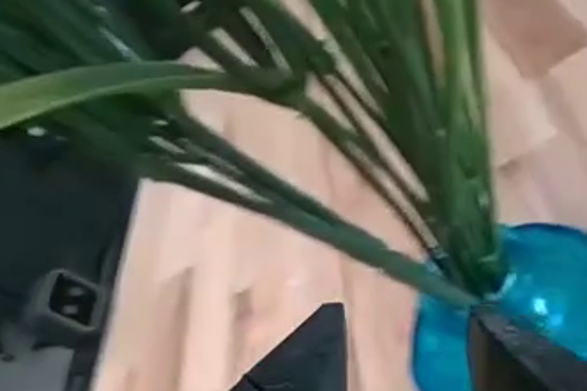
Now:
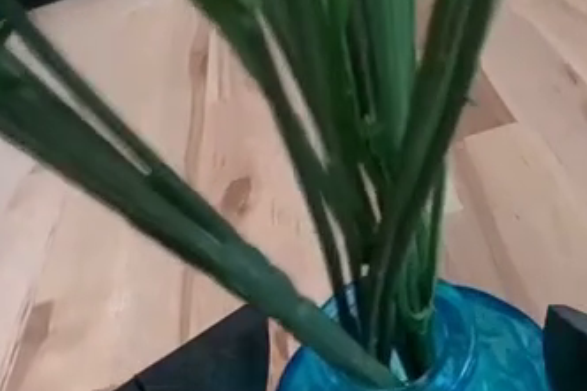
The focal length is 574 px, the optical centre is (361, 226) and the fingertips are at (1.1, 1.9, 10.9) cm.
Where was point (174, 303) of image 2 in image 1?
[337, 270]
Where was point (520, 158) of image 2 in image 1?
out of view
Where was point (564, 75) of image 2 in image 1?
out of view
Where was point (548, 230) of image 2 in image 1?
out of view
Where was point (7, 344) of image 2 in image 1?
[226, 324]
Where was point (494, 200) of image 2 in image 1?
[583, 119]
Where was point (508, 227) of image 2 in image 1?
out of view
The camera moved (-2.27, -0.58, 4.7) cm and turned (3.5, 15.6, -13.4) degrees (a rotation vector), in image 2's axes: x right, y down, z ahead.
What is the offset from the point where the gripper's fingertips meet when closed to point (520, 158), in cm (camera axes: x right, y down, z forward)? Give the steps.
Match in image 1: out of view, so can't triangulate
Depth by eye ≈ 27.8 cm
Right of the camera = (x − centre x) × depth / focal length = (520 − 361) × 27.8 / 574 = 7.7 cm
Down from the camera = (y − centre y) × depth / focal length = (158 − 226) × 27.8 / 574 = -3.3 cm
Offset = (right, down, depth) − fingertips = (7.7, -3.3, 27.8) − (1.1, 1.9, 10.9) = (6.6, -5.2, 16.9) cm
Would closing now pinch that exact spot? no
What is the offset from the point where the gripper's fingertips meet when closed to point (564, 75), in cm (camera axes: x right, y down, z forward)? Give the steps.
Match in image 1: out of view, so can't triangulate
Depth by eye ≈ 31.7 cm
Right of the camera = (x − centre x) × depth / focal length = (564 − 361) × 31.7 / 574 = 11.2 cm
Down from the camera = (y − centre y) × depth / focal length = (75 − 226) × 31.7 / 574 = -8.3 cm
Offset = (right, down, depth) − fingertips = (11.2, -8.3, 31.7) − (1.1, 1.9, 10.9) = (10.1, -10.2, 20.8) cm
Would closing now pinch that exact spot? no
